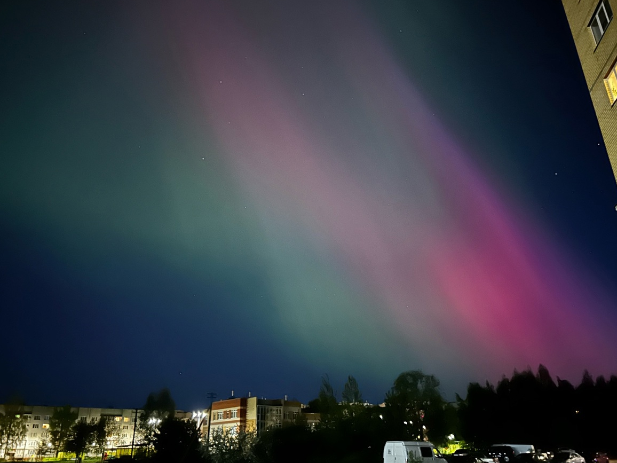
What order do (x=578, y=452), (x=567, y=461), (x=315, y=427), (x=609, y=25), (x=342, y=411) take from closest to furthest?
(x=609, y=25) < (x=567, y=461) < (x=578, y=452) < (x=315, y=427) < (x=342, y=411)

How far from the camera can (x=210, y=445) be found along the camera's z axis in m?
36.1

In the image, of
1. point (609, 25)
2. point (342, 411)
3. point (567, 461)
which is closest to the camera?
point (609, 25)

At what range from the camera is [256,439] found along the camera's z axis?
33.7 metres

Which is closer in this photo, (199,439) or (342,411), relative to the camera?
(199,439)

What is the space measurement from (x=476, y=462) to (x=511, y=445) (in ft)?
41.9

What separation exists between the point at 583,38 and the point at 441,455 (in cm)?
2747

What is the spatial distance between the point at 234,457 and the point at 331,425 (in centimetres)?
3373

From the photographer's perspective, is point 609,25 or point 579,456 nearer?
point 609,25

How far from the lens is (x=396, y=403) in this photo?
7412 centimetres

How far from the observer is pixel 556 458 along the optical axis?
121ft

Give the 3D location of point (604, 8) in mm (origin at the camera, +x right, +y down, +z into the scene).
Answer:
(10289, -7727, 16850)

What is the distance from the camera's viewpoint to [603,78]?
17062mm

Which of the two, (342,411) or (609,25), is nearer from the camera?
(609,25)

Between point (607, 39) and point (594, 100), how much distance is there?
207cm

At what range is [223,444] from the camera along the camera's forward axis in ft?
115

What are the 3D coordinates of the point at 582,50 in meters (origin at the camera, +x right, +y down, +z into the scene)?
(10.38, -6.86, 18.43)

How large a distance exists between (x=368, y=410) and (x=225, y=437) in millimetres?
41681

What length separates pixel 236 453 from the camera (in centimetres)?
3376

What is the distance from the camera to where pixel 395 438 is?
6584cm

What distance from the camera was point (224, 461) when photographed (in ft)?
110

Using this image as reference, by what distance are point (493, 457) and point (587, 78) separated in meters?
33.4

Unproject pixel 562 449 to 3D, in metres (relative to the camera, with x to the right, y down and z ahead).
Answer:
(21.25, 18.18, 41.21)
